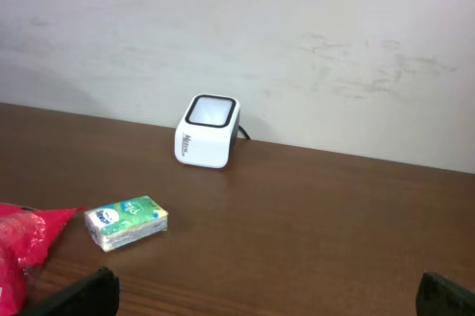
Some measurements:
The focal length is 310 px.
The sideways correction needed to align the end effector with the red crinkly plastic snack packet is 0.234 m to the left.
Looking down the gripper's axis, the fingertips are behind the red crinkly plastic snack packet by 0.158 m.
